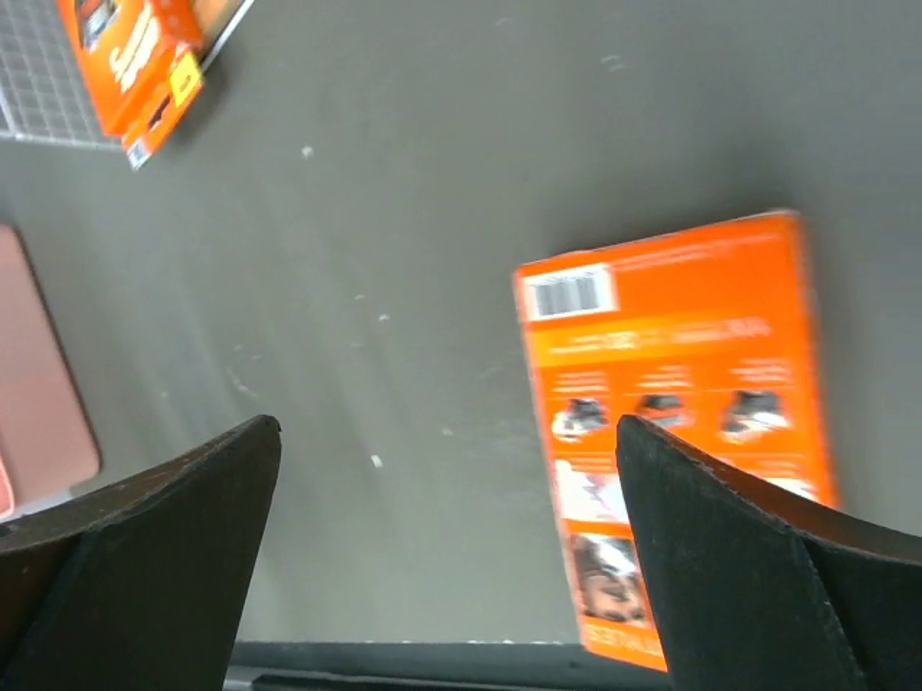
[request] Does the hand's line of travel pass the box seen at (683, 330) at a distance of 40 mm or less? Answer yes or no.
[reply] no
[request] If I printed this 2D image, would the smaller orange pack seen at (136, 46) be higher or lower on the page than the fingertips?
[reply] higher
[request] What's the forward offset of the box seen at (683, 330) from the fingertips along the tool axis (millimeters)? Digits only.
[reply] 51
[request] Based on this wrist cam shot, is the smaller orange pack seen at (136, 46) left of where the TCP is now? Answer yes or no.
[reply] yes
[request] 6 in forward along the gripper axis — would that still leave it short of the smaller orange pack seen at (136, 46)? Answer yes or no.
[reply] yes
